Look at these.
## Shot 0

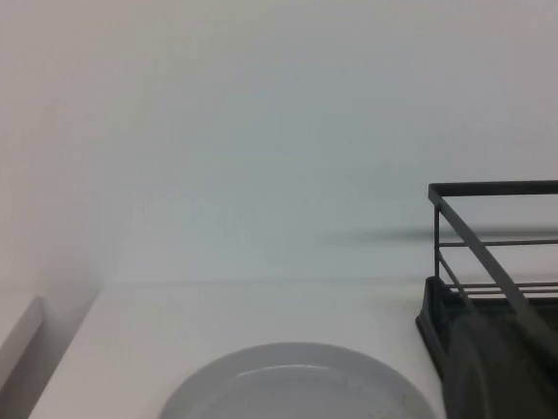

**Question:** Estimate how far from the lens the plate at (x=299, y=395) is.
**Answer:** Approximately 448 millimeters.

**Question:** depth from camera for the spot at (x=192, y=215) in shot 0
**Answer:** That's 586 millimeters.

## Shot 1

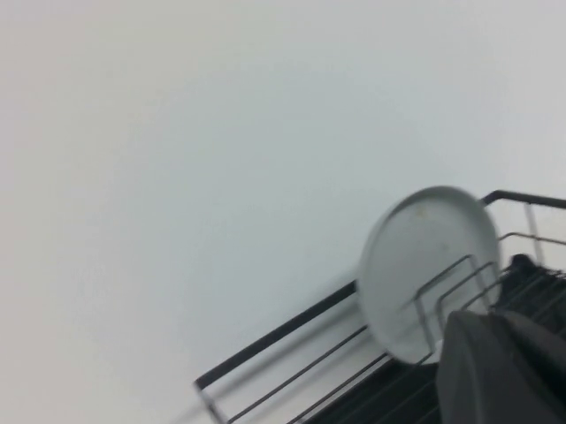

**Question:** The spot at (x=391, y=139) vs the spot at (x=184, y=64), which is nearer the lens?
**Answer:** It's the spot at (x=184, y=64).

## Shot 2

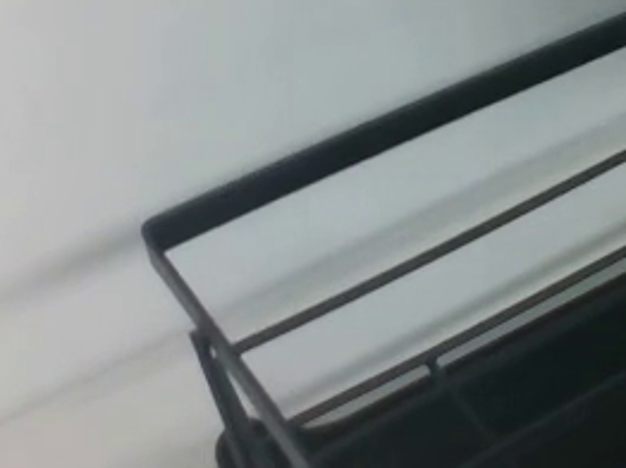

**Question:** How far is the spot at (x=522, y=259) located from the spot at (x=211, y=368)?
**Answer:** Estimated: 179 millimeters.

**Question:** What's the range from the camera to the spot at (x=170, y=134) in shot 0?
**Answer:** Close to 557 millimeters.

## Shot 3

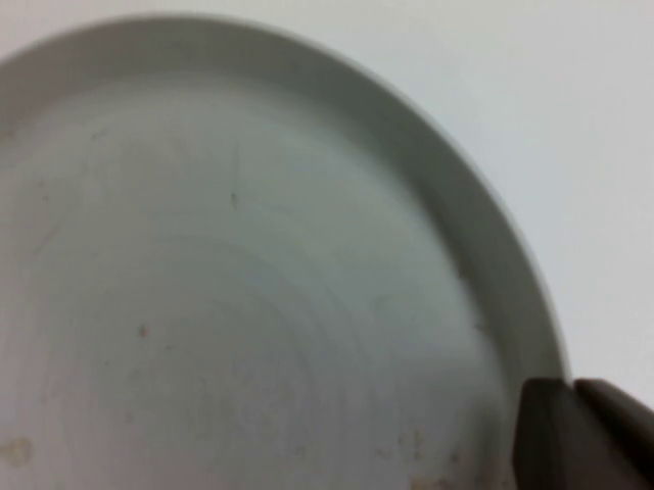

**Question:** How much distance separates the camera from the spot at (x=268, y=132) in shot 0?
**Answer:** It's roughly 556 millimeters from the lens.

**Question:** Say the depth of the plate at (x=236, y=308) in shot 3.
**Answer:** That's 156 millimeters.

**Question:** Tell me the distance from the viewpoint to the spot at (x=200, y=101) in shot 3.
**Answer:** Its depth is about 165 millimeters.

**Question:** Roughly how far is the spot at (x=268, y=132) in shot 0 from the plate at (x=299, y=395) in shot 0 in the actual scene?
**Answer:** I get 243 millimeters.

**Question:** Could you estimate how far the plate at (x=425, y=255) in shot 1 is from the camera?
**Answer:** 556 millimeters or so.

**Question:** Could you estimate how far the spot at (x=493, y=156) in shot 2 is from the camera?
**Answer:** 518 millimeters.

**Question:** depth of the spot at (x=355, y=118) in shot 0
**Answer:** Close to 551 millimeters.

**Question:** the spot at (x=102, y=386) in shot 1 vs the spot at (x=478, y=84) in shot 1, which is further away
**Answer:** The spot at (x=478, y=84) in shot 1 is the more distant one.

